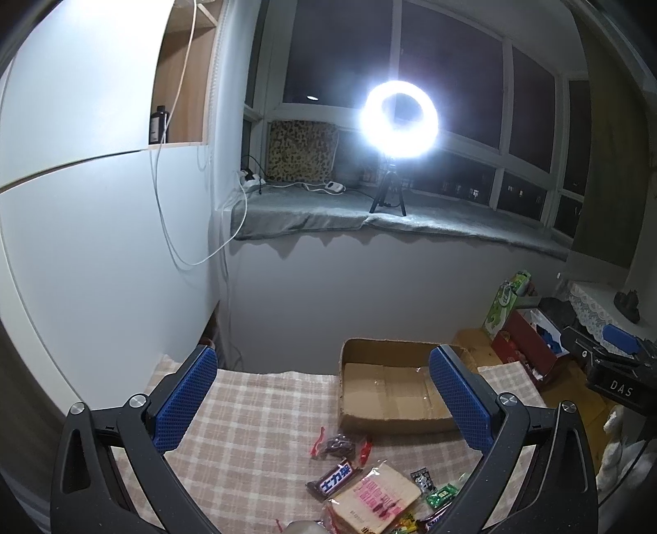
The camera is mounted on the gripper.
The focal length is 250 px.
Input: The spot at (372, 353) — depth? (in cm) Leave out the unit.
Output: 46
Input: In this picture, how far from the camera is the spot at (495, 177)? (in cm) Leave out the unit.
Output: 139
Input: How far does the spot at (151, 288) lie from the point of view of this shot? (in cm) Leave out the unit.
Output: 40
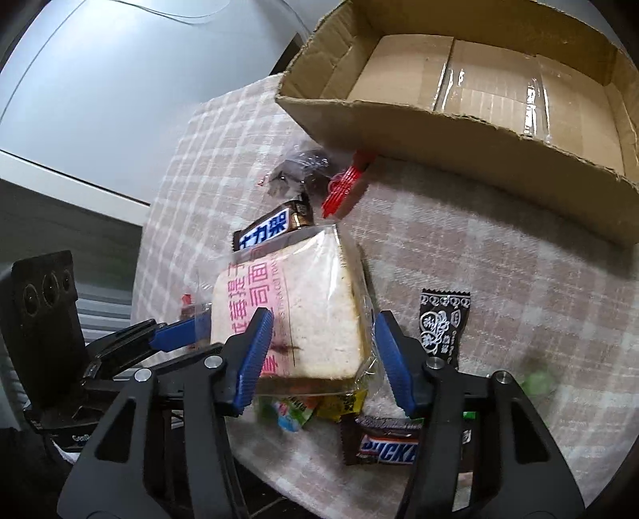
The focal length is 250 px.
Input: The spot at (407, 303) — depth? (in cm) Leave out the unit.
Output: 13
Input: In this picture, how far from the camera is the spot at (356, 268)? (in cm) Leave out the unit.
Output: 13
Input: How far does the spot at (165, 136) lie from the point of view of this shot? (in cm) Leave out the unit.
Output: 35
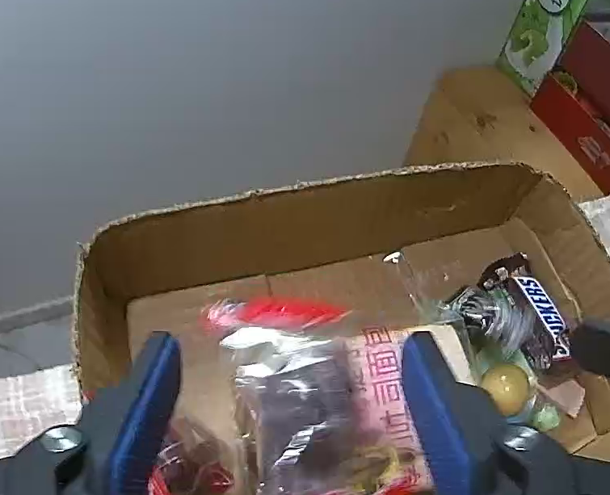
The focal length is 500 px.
Input: The spot at (532, 437) — depth? (in cm) Leave out the unit.
Output: 8
Input: In this picture, how far from the camera is the spot at (217, 214)? (in cm) Leave out the unit.
Output: 22
Input: How far does the spot at (343, 371) lie from the point of view of this shot? (in cm) Leave out the unit.
Output: 20
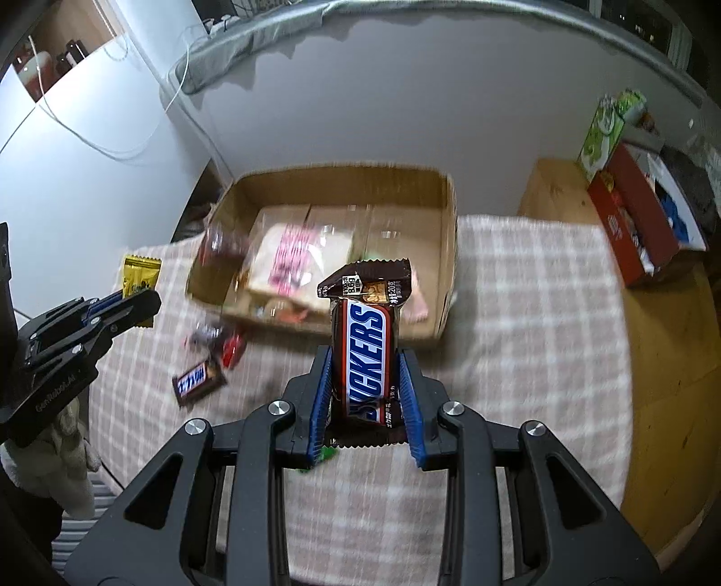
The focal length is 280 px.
Input: The spot at (383, 118) — depth? (in cm) Leave out the unit.
Output: 58
Input: In this picture, how far from the camera is the spot at (211, 363)? (in cm) Leave out the unit.
Output: 26
Input: How far does the spot at (403, 449) lie from the point of view of this shot? (in cm) Leave out the unit.
Output: 21
